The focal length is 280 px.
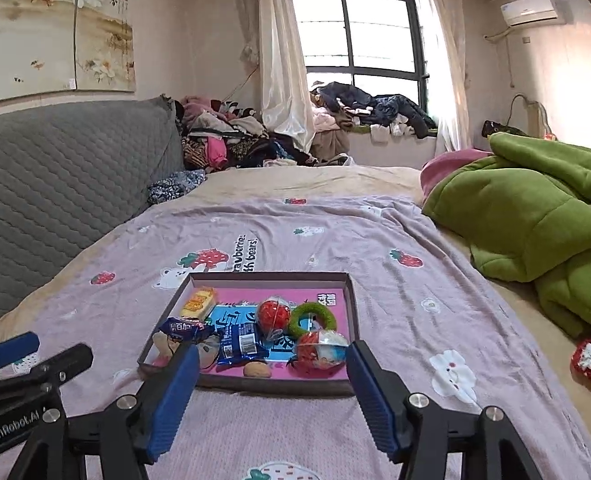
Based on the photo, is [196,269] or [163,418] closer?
[163,418]

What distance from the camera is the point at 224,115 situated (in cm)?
193.4

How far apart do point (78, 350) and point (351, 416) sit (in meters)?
0.281

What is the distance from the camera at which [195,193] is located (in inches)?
49.13

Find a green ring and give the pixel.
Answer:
(314, 317)

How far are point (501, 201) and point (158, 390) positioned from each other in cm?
68.0

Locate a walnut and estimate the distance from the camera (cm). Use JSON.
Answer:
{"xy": [255, 369], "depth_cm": 30.7}

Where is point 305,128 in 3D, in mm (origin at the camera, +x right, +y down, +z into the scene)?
(99, -994, 2322)

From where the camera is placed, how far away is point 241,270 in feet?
1.854

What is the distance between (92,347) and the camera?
1.162 ft

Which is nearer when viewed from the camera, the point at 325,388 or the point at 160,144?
the point at 325,388

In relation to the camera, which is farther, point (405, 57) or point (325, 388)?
point (405, 57)

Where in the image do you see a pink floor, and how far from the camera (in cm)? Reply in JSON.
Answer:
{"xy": [339, 318], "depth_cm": 41.8}

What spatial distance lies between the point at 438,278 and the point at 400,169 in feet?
3.794

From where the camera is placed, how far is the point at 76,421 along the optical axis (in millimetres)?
52

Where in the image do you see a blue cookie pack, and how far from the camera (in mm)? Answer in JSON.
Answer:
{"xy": [185, 330], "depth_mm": 333}

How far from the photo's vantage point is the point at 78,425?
0.168 ft

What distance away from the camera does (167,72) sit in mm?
1834

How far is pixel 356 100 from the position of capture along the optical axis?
8.968ft

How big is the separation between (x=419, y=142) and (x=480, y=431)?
9.926 feet

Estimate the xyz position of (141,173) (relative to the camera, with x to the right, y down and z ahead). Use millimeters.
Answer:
(-745, -351, 1195)

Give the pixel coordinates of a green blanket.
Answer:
(549, 238)
